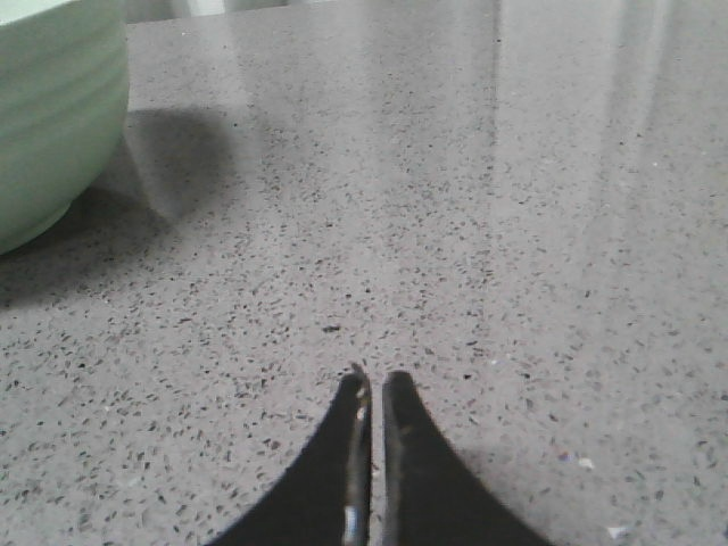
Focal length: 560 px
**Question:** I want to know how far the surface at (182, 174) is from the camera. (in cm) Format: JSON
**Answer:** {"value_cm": 29.7}

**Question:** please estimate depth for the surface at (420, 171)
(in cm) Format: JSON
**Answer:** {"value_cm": 27.6}

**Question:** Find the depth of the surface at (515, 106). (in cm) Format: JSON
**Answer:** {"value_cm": 32.7}

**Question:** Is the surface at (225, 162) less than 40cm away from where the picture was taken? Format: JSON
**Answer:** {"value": true}

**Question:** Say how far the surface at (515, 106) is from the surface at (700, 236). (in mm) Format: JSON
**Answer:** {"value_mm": 145}

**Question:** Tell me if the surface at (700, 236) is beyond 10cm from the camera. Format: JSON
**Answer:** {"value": true}

